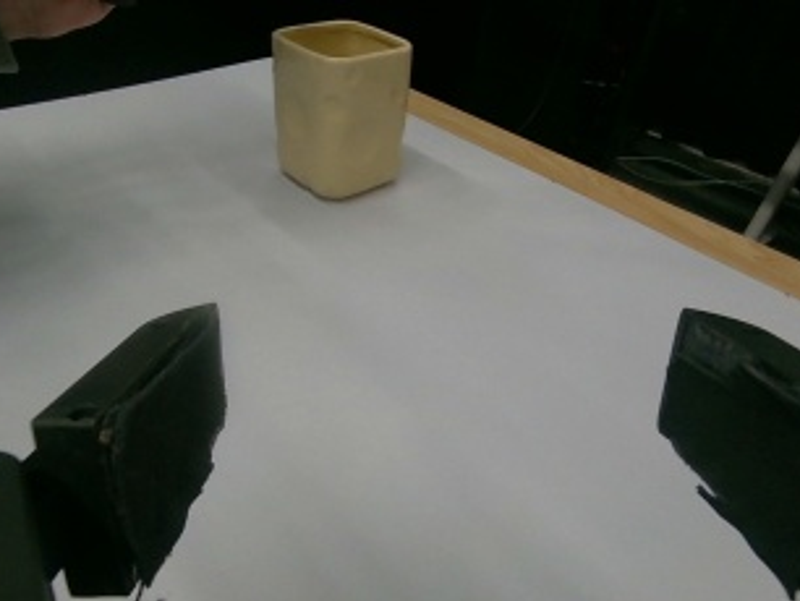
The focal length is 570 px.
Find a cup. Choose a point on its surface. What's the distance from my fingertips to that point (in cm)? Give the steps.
Where the fingertips would meet: at (430, 346), depth ≈ 11.2 cm
Cup: at (341, 108), depth ≈ 39.2 cm
Ahead = object depth - fingertip depth = 39.2 - 11.2 = 28.0 cm
Right of the fingertips ≈ -4.0 cm
Down from the fingertips ≈ -14.8 cm
Distance = √(ahead² + right² + down²) = √(28.0² + (-4.0)² + (-14.8)²) = 31.9 cm
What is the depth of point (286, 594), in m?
0.222
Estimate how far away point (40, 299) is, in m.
0.341
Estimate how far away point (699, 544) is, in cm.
25.0
